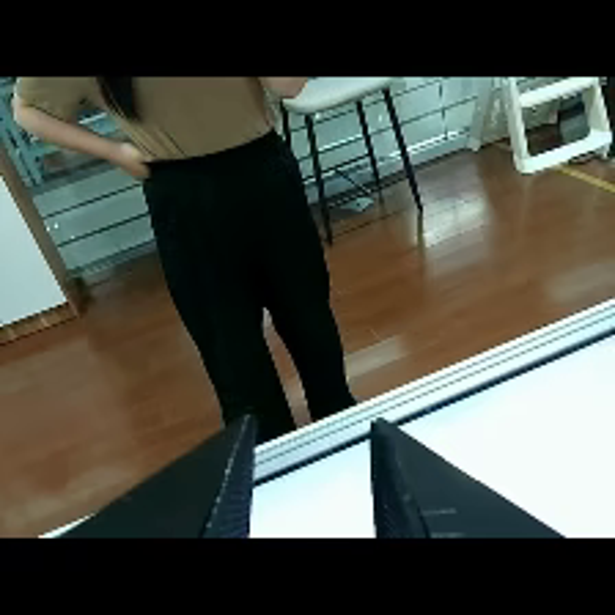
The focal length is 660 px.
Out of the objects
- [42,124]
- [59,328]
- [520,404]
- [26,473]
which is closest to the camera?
[520,404]

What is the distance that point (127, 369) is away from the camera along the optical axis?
8.794 feet

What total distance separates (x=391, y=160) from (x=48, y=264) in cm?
202.9

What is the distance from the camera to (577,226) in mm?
2837

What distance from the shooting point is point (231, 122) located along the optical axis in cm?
122.5

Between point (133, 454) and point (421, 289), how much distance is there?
4.298 feet

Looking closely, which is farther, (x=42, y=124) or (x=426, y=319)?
(x=426, y=319)

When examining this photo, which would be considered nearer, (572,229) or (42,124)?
(42,124)

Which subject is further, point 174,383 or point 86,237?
point 86,237

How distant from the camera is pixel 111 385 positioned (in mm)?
2603

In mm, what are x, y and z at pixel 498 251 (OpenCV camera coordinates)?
(877, -303, 2824)

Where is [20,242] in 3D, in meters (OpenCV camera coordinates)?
(-1.218, -0.352, 2.931)

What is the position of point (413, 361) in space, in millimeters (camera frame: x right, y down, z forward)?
(417, 137, 2301)

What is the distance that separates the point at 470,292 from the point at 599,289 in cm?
46.2

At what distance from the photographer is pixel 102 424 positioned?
2381mm

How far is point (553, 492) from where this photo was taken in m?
0.73

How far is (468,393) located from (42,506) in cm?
162.3

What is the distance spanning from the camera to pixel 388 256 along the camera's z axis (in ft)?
9.94

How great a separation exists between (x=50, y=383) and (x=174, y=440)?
2.714 ft

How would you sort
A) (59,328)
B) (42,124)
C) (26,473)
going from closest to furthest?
(42,124) < (26,473) < (59,328)

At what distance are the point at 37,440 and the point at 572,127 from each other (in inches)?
130.72

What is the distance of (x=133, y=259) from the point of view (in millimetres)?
3629

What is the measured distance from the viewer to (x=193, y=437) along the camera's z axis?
2188mm
